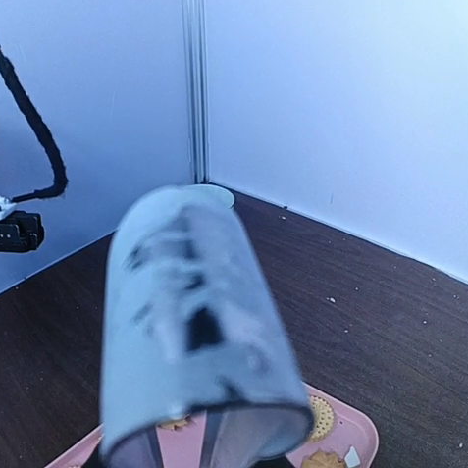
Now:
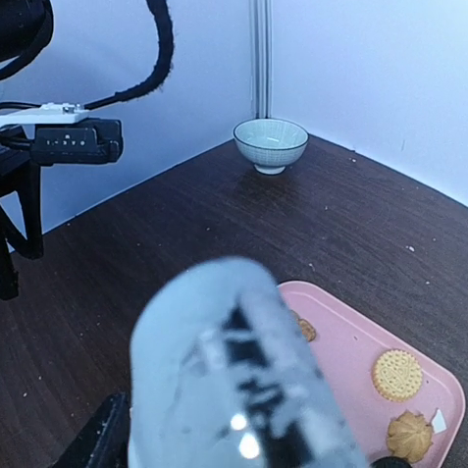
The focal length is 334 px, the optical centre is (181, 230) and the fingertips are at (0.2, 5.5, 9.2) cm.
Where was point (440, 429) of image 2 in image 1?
[353, 464]
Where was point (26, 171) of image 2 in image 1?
out of view
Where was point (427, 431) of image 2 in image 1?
[338, 466]
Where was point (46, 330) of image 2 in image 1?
out of view
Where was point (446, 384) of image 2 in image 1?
[360, 423]
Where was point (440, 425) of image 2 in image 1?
[353, 460]
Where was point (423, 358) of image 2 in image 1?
[335, 402]
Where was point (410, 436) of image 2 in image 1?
out of view
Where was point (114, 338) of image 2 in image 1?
[55, 391]
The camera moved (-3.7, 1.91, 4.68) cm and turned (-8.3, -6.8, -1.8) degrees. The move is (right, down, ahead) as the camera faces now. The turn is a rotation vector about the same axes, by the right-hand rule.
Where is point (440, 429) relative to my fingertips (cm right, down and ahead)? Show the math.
In image 1: (353, 464)
Lens distortion: too large to triangulate
Depth by eye ≈ 18.0 cm
Right of the camera ≈ 21.1 cm
Down from the camera ≈ 16.2 cm
From the fingertips = (right, down, depth) − fingertips = (21.1, 16.2, 18.0) − (0.2, 5.5, 9.2) = (20.9, 10.7, 8.8) cm
If I closed now, would that point be between the fingertips? no
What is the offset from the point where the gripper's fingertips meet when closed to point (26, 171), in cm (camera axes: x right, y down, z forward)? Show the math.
In image 1: out of view, so can't triangulate
Depth by eye ≈ 21.9 cm
Right of the camera ≈ -11.2 cm
Down from the camera ≈ -4.3 cm
From the fingertips = (right, down, depth) − fingertips = (-11.2, -4.3, 21.9) − (0.2, 5.5, 9.2) = (-11.4, -9.8, 12.7) cm
If I closed now, would that point be between the fingertips? no
